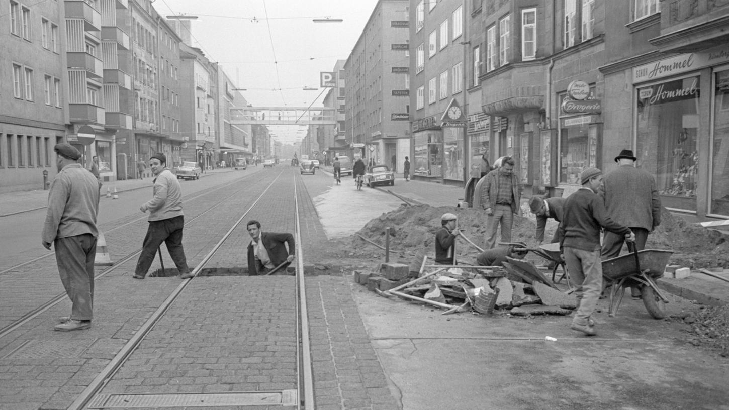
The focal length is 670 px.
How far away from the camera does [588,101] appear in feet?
58.7

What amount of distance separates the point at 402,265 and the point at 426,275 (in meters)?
0.44

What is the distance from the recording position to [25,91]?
112 ft

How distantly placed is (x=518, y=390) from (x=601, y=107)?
14949 millimetres

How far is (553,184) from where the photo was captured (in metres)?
22.8

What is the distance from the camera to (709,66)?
45.0 ft

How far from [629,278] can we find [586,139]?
13.7 m

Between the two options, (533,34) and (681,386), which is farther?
(533,34)

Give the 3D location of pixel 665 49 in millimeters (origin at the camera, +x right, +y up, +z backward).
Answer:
(6302, 3259, -13945)

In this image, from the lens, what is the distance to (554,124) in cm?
2261

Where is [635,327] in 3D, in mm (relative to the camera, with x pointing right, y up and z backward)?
(2787, -1266, -6855)

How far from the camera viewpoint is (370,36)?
7844 centimetres

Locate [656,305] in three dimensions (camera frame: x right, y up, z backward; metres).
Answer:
(3.15, -1.09, -7.17)

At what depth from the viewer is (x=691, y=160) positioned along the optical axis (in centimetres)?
1466

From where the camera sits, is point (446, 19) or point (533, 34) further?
point (446, 19)

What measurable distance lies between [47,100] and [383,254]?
1247 inches

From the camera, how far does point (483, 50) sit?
2805cm

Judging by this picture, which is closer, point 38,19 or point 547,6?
point 547,6

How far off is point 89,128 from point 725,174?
67.5 ft

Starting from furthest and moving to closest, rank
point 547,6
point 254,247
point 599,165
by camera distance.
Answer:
point 547,6, point 599,165, point 254,247

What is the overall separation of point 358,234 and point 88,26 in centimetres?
3538

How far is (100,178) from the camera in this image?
40656mm

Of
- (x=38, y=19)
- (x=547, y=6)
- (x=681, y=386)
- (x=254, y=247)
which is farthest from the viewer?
(x=38, y=19)
